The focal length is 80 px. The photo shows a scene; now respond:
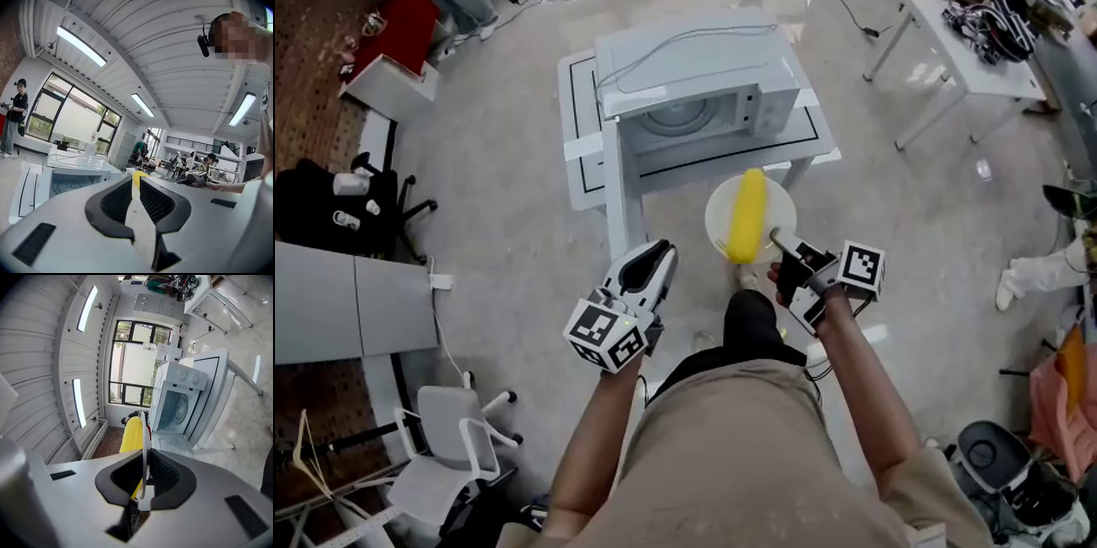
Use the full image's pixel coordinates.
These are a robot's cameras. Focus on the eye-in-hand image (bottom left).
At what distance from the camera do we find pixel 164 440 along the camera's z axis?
0.465 metres

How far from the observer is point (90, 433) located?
3.046m

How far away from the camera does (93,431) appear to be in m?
3.296

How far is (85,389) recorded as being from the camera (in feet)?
7.952

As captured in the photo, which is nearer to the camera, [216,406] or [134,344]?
[216,406]

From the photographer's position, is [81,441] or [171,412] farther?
[81,441]

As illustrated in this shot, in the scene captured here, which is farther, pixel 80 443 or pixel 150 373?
pixel 150 373

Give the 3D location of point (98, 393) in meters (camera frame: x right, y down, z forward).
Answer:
(-1.568, -0.751, 3.233)

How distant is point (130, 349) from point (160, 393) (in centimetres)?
335.7

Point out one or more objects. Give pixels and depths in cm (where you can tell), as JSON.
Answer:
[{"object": "microwave", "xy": [178, 407], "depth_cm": 58.2}, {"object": "corn", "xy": [132, 434]}]

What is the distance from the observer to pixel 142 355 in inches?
112.40

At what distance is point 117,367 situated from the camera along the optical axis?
315.4 centimetres

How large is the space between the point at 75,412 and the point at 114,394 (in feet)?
6.224

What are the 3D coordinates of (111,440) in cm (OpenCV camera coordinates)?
(-106.5, 119.6, 331.4)

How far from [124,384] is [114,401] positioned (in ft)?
2.984

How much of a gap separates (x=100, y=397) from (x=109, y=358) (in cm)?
164.3

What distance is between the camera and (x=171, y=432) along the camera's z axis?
51.1cm

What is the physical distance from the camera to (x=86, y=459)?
82.09 inches
